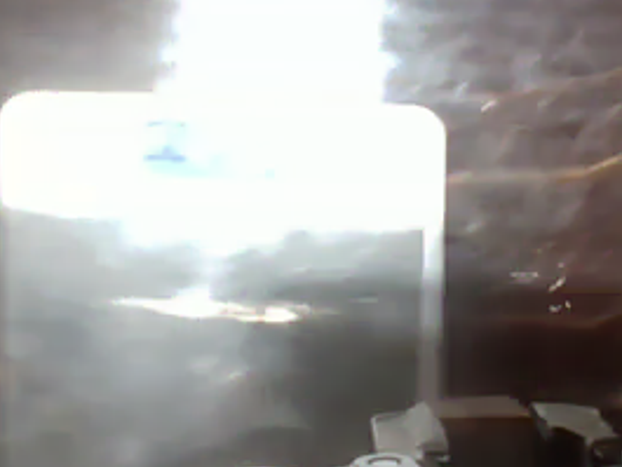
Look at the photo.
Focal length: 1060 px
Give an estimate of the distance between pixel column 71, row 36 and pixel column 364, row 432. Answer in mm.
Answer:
Around 123 mm.
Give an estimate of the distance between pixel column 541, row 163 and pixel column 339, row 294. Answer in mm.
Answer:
Around 60 mm.
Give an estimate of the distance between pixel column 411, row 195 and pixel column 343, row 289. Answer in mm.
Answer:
Around 29 mm.
